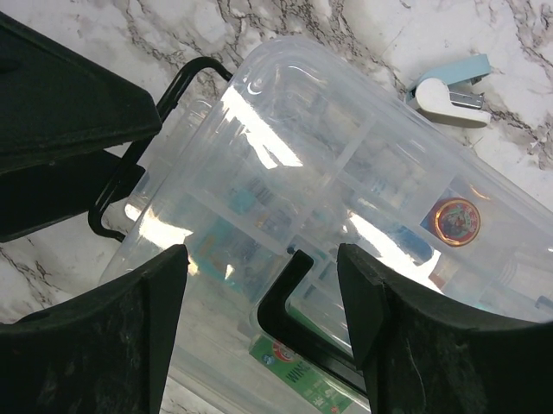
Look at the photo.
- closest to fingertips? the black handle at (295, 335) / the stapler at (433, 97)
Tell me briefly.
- The black handle.
